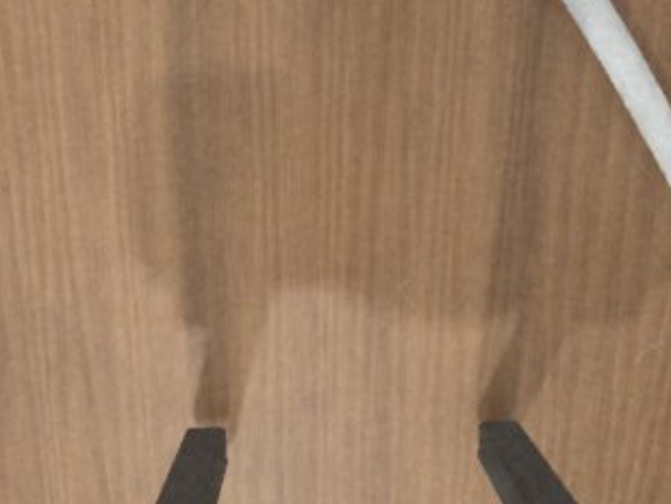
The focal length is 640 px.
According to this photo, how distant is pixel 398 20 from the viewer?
135mm

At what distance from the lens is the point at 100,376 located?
14.9 centimetres

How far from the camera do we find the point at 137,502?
156mm

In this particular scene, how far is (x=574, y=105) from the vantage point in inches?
5.50
